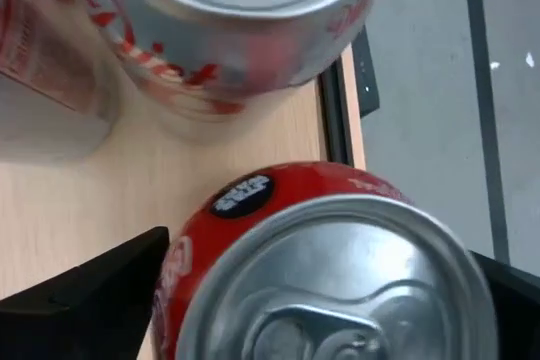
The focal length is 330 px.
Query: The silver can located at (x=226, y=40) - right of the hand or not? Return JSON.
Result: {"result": false}
